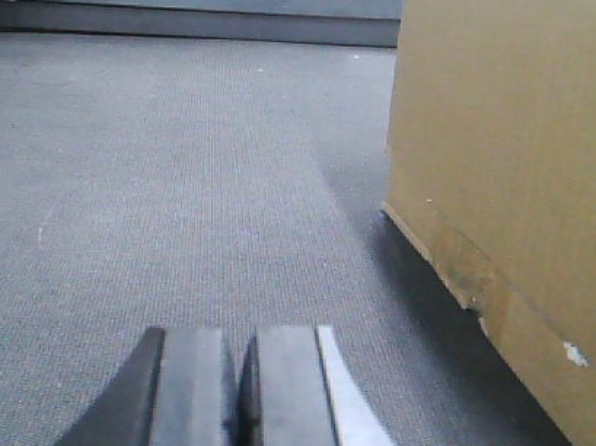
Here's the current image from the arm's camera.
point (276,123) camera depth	727 millimetres
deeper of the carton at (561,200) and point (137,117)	Point (137,117)
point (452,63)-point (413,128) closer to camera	Point (452,63)
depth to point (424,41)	453 millimetres
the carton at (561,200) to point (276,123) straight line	432 millimetres
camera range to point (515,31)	351 millimetres
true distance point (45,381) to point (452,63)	277 millimetres
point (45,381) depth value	342 millimetres
